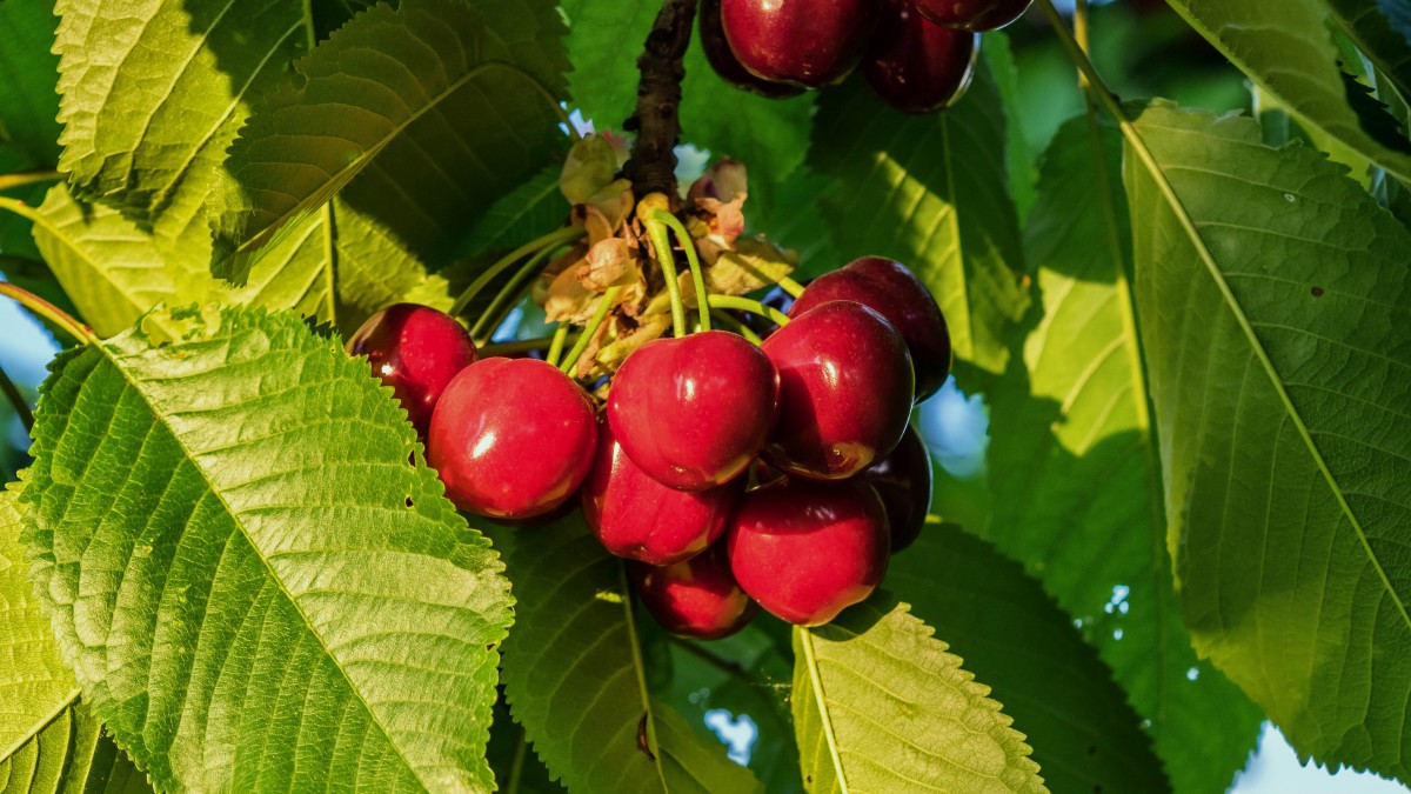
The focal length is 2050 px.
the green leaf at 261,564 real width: 0.052 meters
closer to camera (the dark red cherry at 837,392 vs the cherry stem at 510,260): the dark red cherry
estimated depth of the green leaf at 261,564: 0.253 meters
